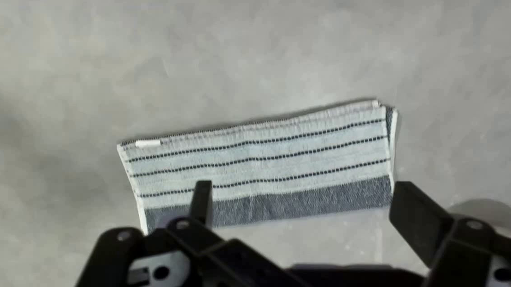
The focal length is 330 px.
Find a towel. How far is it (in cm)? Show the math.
Position in the image: (298, 166)
Edge pixels: (134, 193), (394, 150)
Apparent size = sqrt((394 - 134)^2 + (193 - 150)^2) = 264 px
Physical size: about 42.5 cm
Depth = focal length * physical size / apparent size = 330 * 42.5 / 264 = 53.1 cm
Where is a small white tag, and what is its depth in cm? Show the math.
Position in the image: (150, 143)
Edge pixels: (134, 144), (161, 142)
Apparent size = sqrt((161 - 134)^2 + (144 - 142)^2) = 27 px
Physical size: about 4.3 cm
Depth = focal length * physical size / apparent size = 330 * 4.3 / 27 = 52.6 cm
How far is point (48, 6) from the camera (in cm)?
45.9
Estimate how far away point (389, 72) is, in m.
0.469
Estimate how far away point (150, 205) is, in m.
0.566
